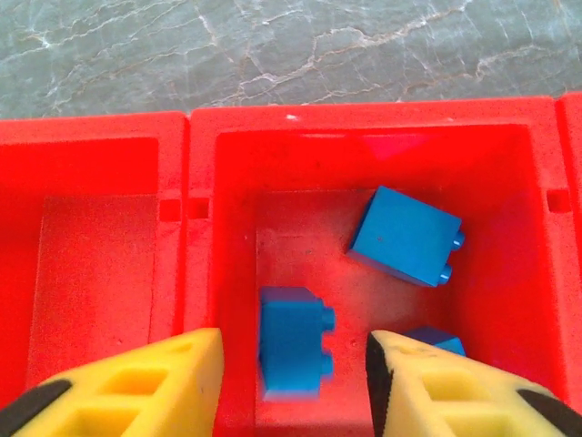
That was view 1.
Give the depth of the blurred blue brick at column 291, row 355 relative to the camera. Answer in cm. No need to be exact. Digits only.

13

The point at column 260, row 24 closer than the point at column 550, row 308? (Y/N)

N

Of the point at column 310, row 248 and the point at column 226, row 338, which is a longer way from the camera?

point at column 310, row 248

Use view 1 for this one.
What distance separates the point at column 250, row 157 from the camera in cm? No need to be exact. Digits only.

13

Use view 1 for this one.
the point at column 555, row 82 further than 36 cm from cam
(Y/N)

N

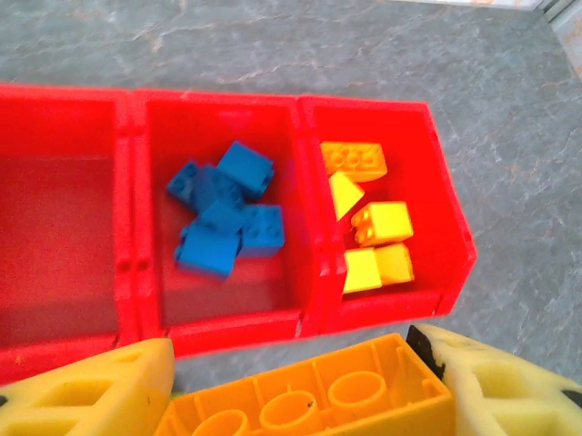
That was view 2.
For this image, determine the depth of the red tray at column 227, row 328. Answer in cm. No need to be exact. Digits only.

24

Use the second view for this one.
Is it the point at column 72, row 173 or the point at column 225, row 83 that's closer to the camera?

point at column 72, row 173

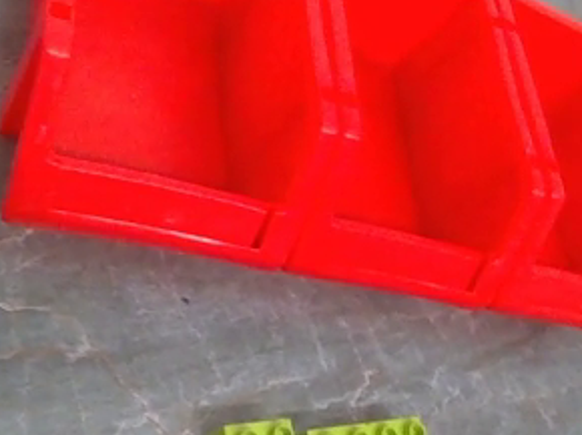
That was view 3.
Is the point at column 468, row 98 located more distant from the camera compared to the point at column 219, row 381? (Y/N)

Y

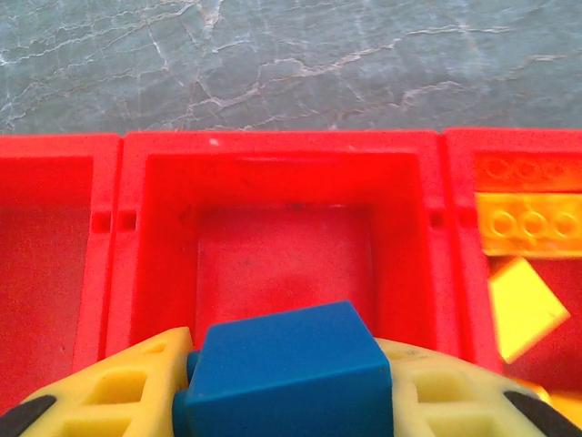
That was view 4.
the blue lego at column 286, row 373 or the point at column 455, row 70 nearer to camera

blue lego at column 286, row 373

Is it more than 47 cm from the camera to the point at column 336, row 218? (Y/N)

N

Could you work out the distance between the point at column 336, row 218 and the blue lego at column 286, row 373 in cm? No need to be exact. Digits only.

15

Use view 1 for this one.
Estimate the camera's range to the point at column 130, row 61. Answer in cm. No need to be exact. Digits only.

21

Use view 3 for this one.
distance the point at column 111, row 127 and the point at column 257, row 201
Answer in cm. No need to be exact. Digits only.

8

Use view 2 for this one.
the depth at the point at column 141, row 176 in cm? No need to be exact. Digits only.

22

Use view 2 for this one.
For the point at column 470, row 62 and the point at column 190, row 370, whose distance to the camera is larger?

point at column 470, row 62

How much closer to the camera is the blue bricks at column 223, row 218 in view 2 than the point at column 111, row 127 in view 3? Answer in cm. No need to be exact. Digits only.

10

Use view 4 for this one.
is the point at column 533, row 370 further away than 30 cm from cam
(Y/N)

N

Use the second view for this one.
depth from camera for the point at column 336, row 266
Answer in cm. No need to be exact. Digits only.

23

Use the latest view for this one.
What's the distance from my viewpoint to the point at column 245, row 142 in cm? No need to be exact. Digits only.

13

